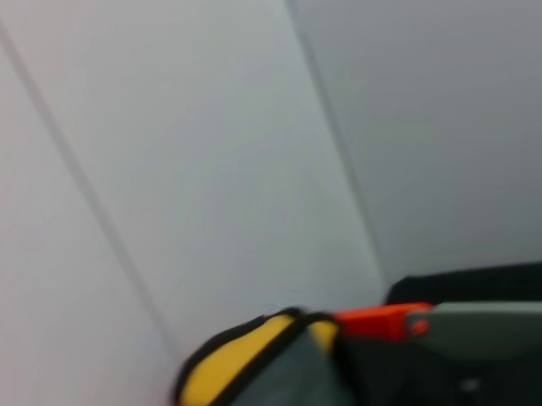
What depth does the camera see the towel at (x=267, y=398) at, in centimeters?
Maybe 35.4cm.
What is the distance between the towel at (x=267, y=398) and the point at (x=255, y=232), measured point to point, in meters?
Just about 0.203m.
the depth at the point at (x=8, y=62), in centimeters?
Approximately 34.4cm.
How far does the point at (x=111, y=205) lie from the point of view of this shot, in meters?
Maybe 0.388m.
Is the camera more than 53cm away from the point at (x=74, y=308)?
no
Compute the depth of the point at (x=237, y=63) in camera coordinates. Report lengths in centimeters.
That's 56.2cm.
